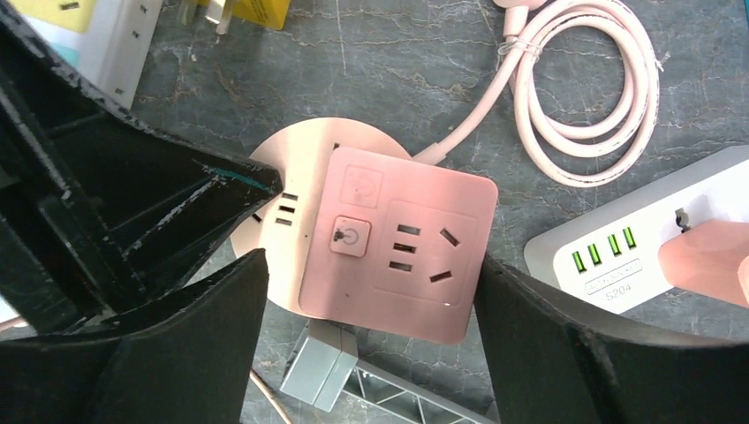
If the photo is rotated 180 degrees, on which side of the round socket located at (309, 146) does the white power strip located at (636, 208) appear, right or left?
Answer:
Left
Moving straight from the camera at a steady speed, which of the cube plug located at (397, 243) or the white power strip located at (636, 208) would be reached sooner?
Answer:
The cube plug
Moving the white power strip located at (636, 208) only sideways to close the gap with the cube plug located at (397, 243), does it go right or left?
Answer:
Left
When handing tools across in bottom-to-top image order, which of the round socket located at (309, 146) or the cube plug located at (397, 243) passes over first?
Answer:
The cube plug
